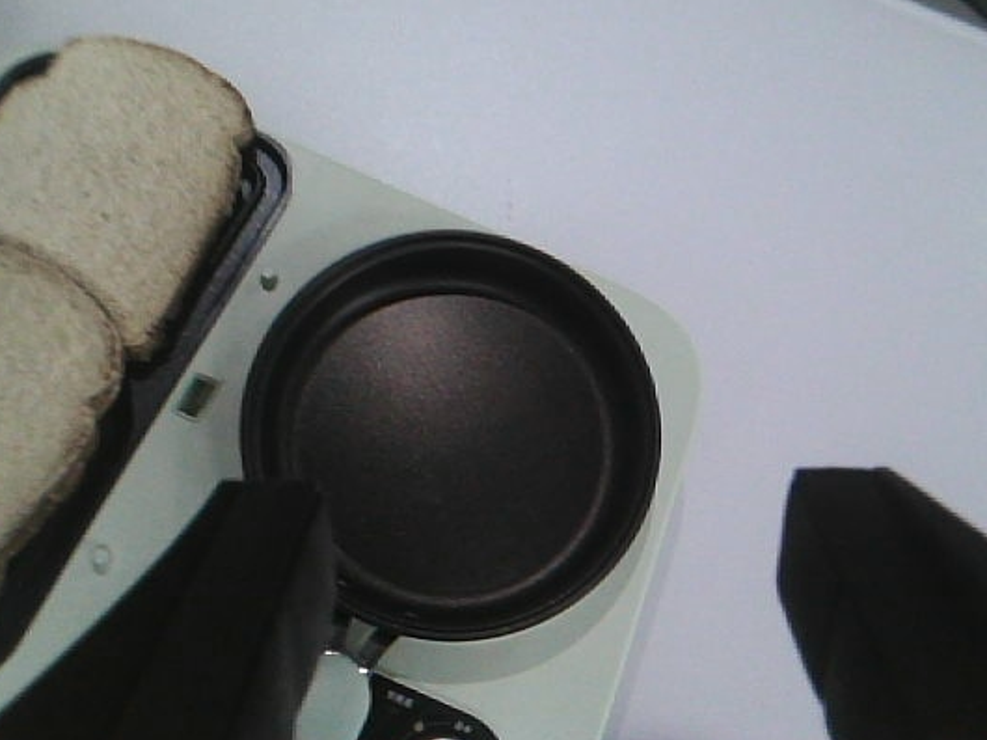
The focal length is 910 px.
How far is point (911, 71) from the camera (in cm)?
58.5
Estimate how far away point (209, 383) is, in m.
0.367
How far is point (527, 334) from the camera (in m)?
0.401
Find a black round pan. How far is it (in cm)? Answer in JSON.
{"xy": [451, 427], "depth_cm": 37.9}
